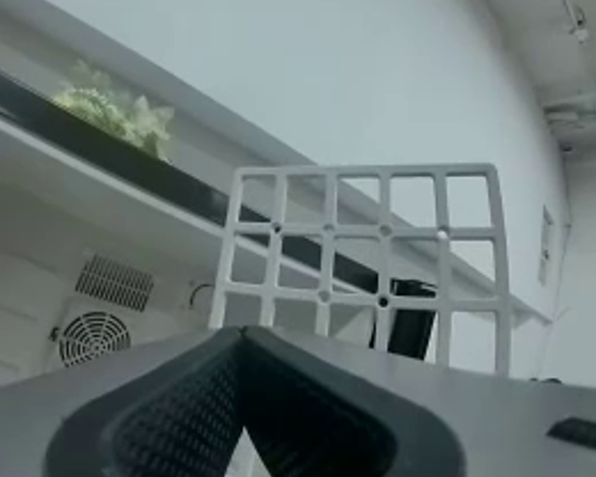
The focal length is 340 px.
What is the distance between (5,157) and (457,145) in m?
1.460

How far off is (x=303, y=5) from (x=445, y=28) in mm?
888

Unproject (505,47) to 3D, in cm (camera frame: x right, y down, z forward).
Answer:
(136.9, -113.6, 185.8)

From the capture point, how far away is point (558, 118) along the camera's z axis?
2488 mm

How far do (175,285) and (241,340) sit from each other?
34.5cm

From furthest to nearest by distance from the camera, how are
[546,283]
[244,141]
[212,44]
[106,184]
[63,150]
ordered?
[546,283] > [244,141] > [212,44] > [106,184] > [63,150]

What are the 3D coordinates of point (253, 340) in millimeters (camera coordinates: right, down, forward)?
(-13, 31, 107)

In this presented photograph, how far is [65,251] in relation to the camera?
33.2cm

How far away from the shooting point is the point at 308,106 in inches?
31.28

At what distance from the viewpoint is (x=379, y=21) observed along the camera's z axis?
0.984 metres

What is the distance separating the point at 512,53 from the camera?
1.953 meters

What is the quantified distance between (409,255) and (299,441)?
123.4 centimetres

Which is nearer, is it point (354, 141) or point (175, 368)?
point (175, 368)

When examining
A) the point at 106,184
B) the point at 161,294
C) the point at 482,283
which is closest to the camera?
the point at 106,184

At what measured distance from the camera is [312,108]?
0.804 m

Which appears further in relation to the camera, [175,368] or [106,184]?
[106,184]

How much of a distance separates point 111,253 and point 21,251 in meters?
0.099

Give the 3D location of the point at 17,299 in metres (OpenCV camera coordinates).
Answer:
(-0.289, 0.079, 0.301)

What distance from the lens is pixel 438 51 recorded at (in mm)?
1249

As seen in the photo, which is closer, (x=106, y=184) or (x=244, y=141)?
(x=106, y=184)

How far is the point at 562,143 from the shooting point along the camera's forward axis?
276.4cm

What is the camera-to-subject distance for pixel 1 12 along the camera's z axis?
1.345ft

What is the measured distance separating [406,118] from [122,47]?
2.916 feet
